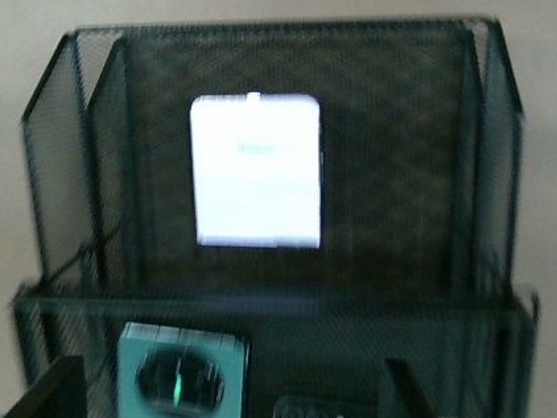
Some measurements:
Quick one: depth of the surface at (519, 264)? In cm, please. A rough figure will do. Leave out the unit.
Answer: 38
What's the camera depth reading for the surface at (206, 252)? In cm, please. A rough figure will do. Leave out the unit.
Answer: 40
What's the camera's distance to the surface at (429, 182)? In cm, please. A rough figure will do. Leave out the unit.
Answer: 36
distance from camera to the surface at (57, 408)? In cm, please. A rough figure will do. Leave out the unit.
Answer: 13
